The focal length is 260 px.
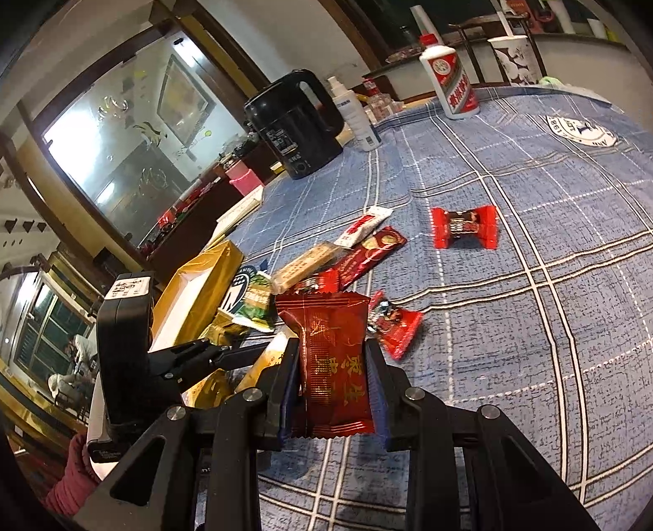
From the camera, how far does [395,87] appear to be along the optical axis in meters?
1.274

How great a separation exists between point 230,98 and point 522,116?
6.180 feet

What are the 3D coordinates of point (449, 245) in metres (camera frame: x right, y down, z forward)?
(0.110, -0.019, 0.212)

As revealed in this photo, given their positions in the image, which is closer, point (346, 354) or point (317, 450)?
point (346, 354)

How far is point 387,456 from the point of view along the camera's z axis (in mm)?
123

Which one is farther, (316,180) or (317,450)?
(316,180)

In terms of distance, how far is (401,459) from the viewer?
11.7cm

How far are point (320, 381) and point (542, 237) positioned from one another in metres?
0.206

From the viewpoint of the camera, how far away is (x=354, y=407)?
0.093m

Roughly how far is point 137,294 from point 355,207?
294mm

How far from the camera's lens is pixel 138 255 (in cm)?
122.3

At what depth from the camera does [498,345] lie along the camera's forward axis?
0.132 m

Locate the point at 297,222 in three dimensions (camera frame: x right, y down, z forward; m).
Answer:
(-0.048, -0.072, 0.421)

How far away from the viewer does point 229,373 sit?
254 millimetres

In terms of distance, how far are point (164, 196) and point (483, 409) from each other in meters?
1.816

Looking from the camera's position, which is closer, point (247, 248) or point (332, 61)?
point (247, 248)

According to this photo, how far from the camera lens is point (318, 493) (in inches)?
4.78
